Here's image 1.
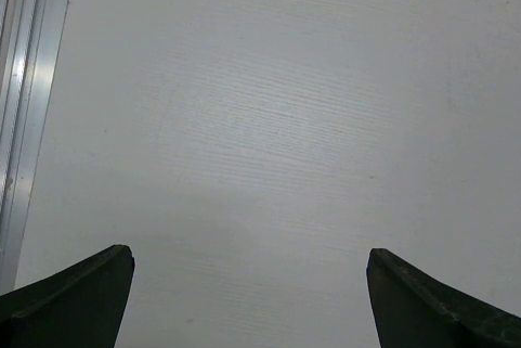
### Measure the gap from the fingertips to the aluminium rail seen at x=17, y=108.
32.1 centimetres from the fingertips.

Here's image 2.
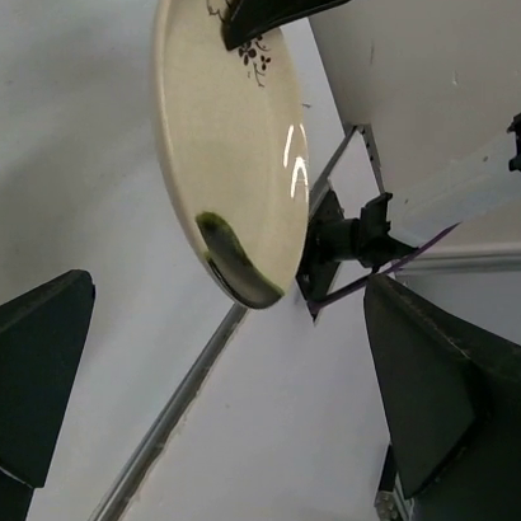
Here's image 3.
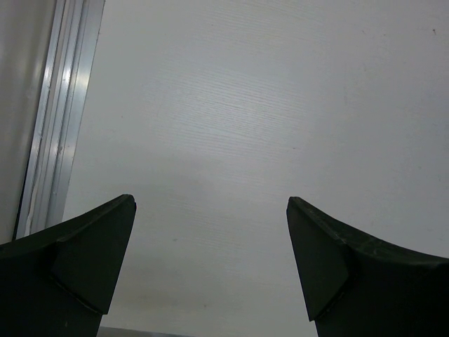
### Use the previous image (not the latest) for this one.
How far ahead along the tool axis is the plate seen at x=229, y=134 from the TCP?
Estimated 9.8 centimetres.

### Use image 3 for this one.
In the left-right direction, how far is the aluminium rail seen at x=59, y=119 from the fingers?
Should be 21.2 centimetres to the left.

